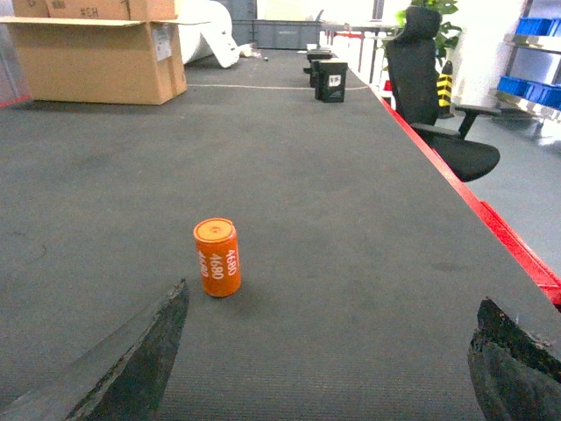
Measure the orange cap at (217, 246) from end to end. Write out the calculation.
True size ≈ 8.9 cm
Endpoints: (212, 219), (226, 295)
Size in pixels = sqrt((226 - 212)^2 + (295 - 219)^2) = 77 px
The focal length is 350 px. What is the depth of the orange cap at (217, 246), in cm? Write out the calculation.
Distance from the camera = focal length * true size / size in pixels = 350 * 8.9 / 77 = 40.5 cm
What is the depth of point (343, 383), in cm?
32.2
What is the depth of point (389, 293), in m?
0.418
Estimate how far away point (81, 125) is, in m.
0.965
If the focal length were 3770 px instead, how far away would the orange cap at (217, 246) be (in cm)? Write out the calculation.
Distance from the camera = focal length * true size / size in pixels = 3770 * 8.9 / 77 = 435.8 cm
